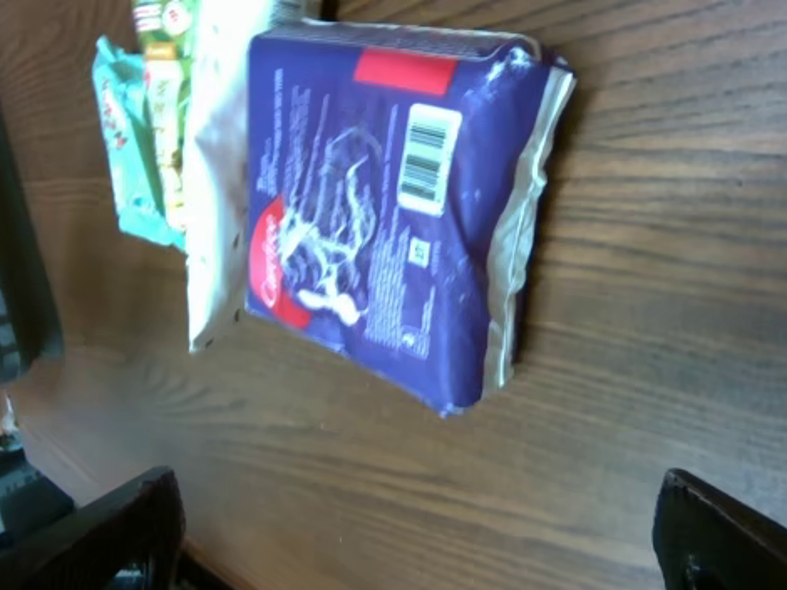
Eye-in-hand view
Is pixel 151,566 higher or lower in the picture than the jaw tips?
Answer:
lower
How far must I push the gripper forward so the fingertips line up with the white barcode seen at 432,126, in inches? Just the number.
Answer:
4.2
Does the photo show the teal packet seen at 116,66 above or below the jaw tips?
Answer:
above
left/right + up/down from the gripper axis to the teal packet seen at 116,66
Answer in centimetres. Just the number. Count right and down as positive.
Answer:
[-18.8, -6.4]
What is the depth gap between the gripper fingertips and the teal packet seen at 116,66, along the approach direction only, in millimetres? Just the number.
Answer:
292
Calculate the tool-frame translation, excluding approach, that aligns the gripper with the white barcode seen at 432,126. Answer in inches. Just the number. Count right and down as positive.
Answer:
[0.2, -2.0]
